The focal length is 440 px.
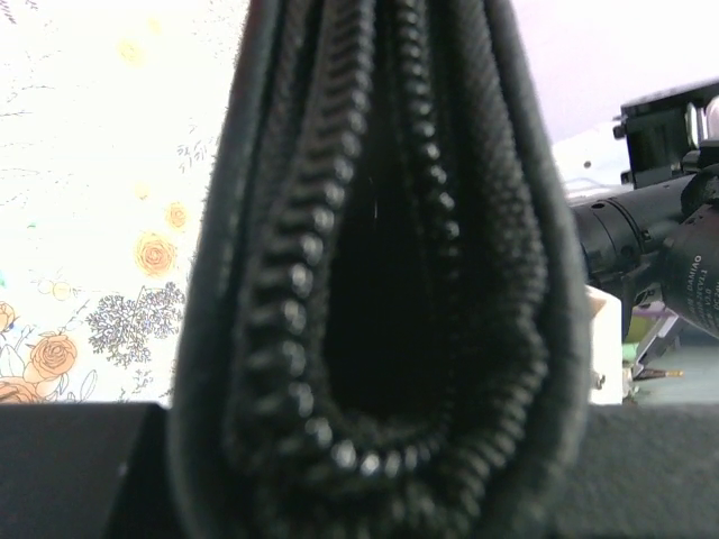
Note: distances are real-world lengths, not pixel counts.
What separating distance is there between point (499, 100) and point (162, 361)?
0.341 metres

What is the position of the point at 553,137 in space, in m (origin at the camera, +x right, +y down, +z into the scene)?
(0.340, -0.228, 0.734)

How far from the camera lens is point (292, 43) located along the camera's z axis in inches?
2.67

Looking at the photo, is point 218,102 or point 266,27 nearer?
point 266,27

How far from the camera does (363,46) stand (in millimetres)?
67

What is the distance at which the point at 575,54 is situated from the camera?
2.127ft

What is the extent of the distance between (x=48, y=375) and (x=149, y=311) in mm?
83

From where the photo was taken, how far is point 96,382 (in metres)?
0.302

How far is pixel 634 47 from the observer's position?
24.51 inches

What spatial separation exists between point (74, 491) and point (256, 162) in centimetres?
4.5

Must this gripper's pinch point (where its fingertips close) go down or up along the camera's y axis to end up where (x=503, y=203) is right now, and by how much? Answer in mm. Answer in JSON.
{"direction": "up", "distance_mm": 29}

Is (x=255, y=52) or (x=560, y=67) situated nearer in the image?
(x=255, y=52)

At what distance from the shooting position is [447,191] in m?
0.071

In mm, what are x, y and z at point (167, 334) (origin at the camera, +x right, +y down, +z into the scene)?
(-148, 49, 356)

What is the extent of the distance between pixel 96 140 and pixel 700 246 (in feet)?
1.230

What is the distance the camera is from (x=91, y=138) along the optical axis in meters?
0.326

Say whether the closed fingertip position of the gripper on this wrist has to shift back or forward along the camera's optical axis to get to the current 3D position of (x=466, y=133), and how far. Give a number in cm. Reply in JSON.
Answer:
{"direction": "back", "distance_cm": 8.0}

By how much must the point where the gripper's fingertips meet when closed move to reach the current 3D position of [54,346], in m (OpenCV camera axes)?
(-0.192, 0.029, 0.134)

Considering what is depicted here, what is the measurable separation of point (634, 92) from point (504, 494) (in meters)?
0.792

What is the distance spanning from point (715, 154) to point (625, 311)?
10.3 cm

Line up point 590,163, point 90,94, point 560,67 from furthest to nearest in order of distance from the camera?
1. point 560,67
2. point 590,163
3. point 90,94

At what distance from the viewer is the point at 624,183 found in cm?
42.9

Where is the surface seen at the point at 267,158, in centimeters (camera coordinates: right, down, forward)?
(-1.2, -1.6, 6.3)

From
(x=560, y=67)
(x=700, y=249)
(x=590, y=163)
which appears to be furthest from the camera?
(x=560, y=67)

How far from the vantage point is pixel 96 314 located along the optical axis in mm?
310

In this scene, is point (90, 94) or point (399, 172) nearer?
point (399, 172)

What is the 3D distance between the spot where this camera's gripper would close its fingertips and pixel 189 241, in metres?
0.280
